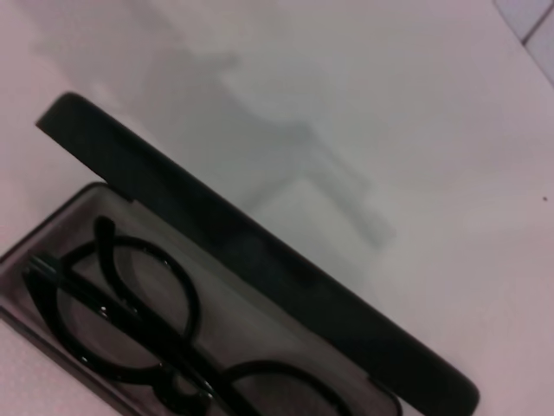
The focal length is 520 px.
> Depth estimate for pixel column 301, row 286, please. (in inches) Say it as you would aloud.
Six inches.
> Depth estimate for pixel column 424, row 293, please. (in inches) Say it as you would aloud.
Ten inches.
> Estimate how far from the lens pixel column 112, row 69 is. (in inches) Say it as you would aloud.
Eleven inches.
